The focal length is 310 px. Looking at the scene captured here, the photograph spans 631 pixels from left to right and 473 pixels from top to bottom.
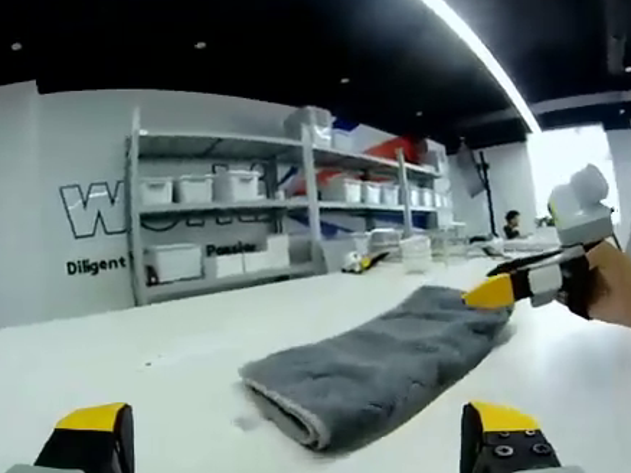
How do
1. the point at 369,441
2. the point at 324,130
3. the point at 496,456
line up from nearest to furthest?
the point at 496,456, the point at 369,441, the point at 324,130

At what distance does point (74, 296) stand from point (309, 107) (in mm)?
2739

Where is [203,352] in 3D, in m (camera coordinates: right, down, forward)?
(-0.160, 0.164, 0.394)

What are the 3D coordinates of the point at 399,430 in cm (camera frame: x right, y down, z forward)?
(6.5, 14.0, 18.6)

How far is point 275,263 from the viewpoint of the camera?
103.97 inches

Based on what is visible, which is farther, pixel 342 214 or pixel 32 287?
pixel 342 214

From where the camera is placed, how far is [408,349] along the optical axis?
0.280m

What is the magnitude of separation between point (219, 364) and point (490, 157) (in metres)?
6.486

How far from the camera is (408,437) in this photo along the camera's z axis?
0.176 m

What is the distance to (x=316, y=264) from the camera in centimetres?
261.0

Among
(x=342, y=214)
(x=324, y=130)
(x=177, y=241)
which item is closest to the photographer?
(x=177, y=241)

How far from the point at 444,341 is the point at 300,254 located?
2651 millimetres

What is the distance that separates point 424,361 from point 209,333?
0.383 meters

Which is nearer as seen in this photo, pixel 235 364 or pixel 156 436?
pixel 156 436

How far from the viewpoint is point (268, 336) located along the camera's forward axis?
18.16 inches

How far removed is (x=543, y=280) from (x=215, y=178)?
2381mm

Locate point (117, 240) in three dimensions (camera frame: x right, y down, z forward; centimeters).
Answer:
(-164.9, -1.4, 217.2)

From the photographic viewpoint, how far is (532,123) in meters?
3.886

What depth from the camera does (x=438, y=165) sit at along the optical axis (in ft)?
15.209

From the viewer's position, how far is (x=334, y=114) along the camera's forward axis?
389.2 cm

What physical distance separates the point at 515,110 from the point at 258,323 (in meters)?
5.165

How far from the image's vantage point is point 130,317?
2.180ft

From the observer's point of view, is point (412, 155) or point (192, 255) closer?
point (192, 255)
